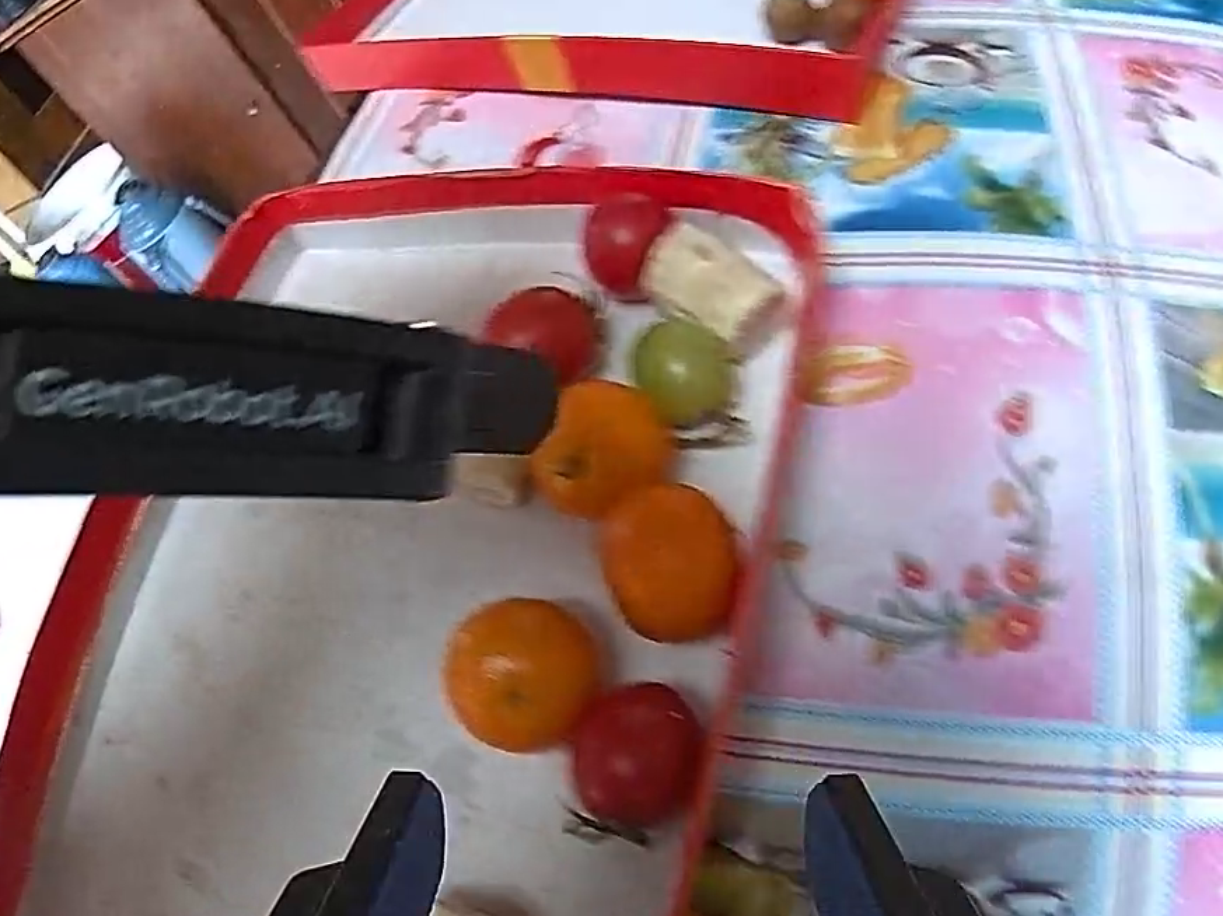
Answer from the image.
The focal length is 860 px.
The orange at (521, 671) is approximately 3.3cm in width.
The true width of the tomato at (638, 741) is 2.7cm.
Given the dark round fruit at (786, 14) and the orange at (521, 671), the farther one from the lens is the dark round fruit.
